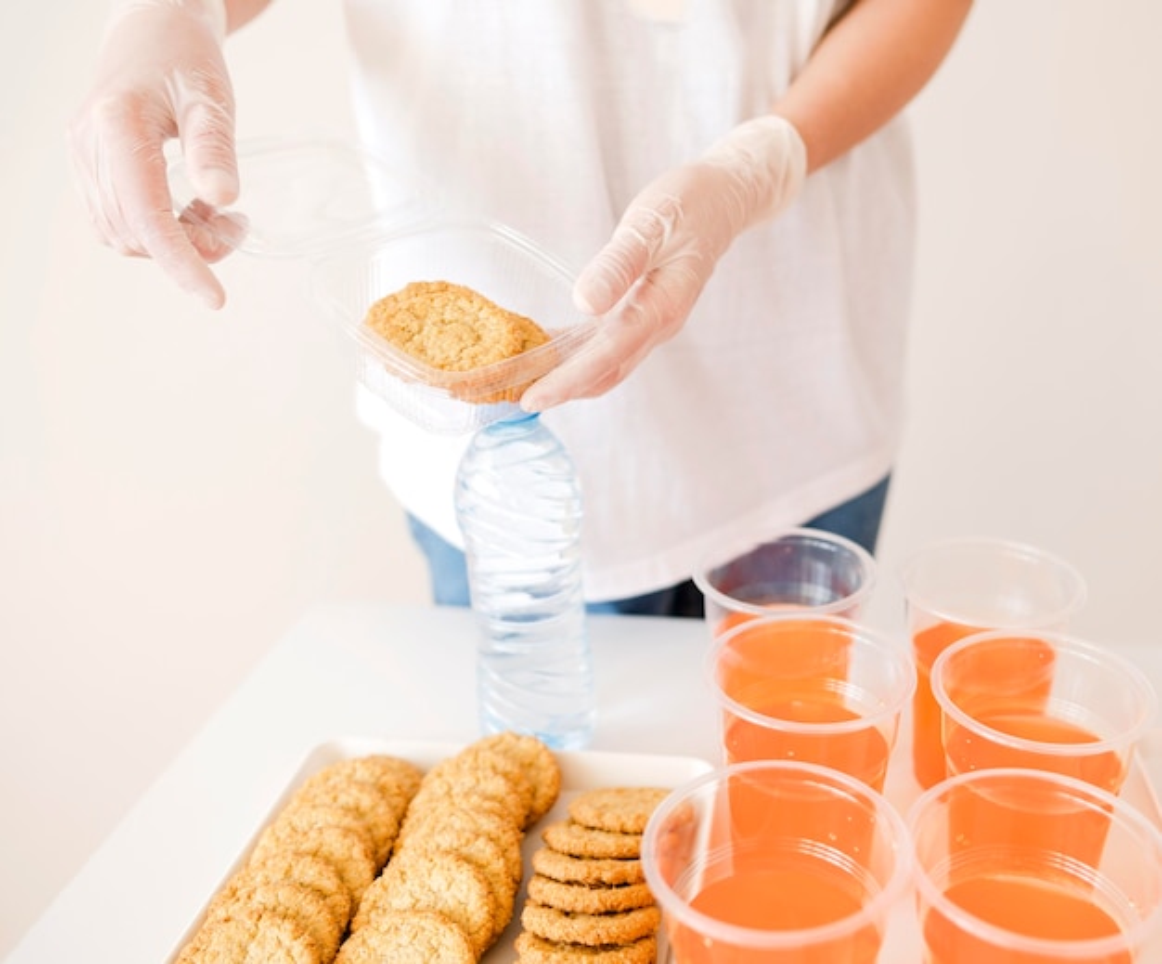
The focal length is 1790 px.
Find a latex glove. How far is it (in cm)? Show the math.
Pixel: (672, 253)
Edge pixels: (535, 409), (784, 119)
Span in pixels = √((784 - 535)² + (409 - 119)²) = 382 px
Real span ≈ 19.4 cm
Depth = focal length × real span / span in pixels = 1790 × 19.4 / 382 = 90.9 cm
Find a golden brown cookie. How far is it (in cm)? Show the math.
Pixel: (451, 325)
Edge pixels: (368, 311), (546, 340)
Span in pixels = √((546 - 368)² + (340 - 311)²) = 180 px
Real span ≈ 8.6 cm
Depth = focal length × real span / span in pixels = 1790 × 8.6 / 180 = 85.5 cm
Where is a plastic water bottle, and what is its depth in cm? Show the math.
Pixel: (528, 582)
Edge pixels: (509, 422), (550, 745)
Span in pixels = √((550 - 509)² + (745 - 422)²) = 326 px
Real span ≈ 17.5 cm
Depth = focal length × real span / span in pixels = 1790 × 17.5 / 326 = 96.1 cm
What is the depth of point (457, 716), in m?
0.994
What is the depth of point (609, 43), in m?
1.011
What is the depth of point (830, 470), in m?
1.134
